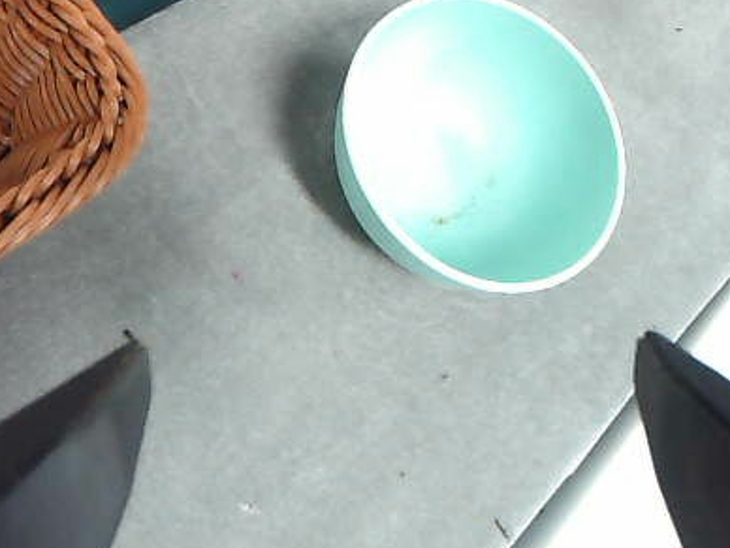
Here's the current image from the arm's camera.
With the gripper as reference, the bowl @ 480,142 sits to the right.
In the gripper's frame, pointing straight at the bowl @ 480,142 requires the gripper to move down.
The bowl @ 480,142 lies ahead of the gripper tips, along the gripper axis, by 25.9 centimeters.
